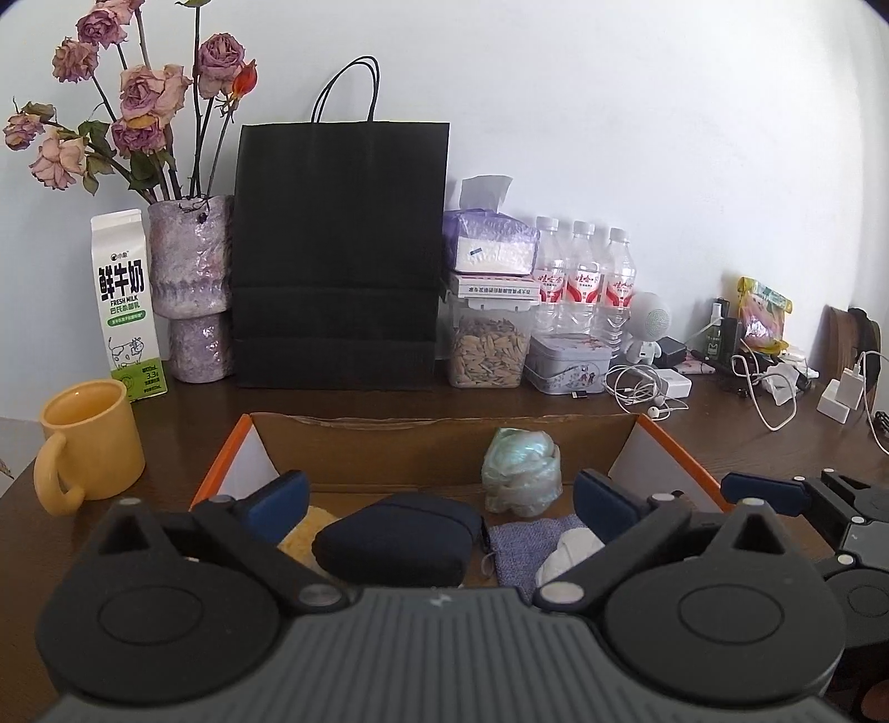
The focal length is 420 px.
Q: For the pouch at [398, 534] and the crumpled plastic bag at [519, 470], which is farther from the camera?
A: the crumpled plastic bag
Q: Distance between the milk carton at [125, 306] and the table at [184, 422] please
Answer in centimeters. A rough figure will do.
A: About 16 centimeters, straight-line.
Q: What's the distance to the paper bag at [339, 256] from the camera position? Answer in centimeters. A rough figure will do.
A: The paper bag at [339, 256] sits about 46 centimeters away.
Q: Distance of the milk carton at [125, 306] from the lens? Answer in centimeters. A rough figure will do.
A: I'd estimate 38 centimeters.
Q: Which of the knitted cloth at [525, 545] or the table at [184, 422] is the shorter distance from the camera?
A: I'd say the knitted cloth.
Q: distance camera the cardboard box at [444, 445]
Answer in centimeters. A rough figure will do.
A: I'd say 32 centimeters.
